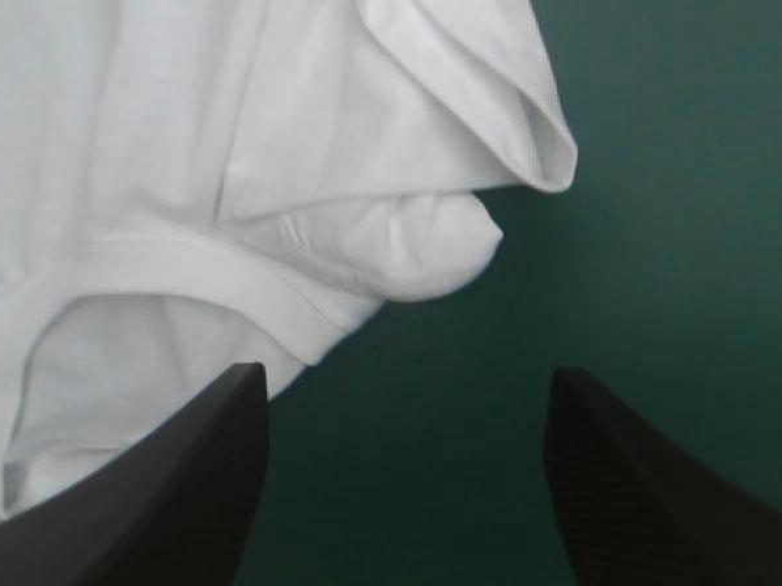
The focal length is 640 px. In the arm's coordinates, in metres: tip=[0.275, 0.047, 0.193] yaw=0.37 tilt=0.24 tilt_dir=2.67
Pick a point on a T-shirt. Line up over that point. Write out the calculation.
T-shirt: at (415, 245)
Going straight down, the gripper lands at: (454, 272)
Offset right in the image ~ -0.014 m
Offset up in the image ~ 0.010 m
Image right, in the arm's axes = (cos(yaw), sin(yaw)) = (cos(0.37), sin(0.37)) = (0.932, 0.362)
Image up, in the arm's axes = (-sin(yaw), cos(yaw)) = (-0.362, 0.932)
Move = offset right * image right + offset up * image up = -0.014 * (0.932, 0.362) + 0.010 * (-0.362, 0.932) = (-0.017, 0.004) m
New position = tip + move = (0.275, 0.047) + (-0.017, 0.004) = (0.258, 0.051) m
Distance to move = sqrt((-0.017)**2 + 0.004**2) = 0.017 m
Lined up to begin with (within 0.02 m)? 0.017 < 0.02, so yes
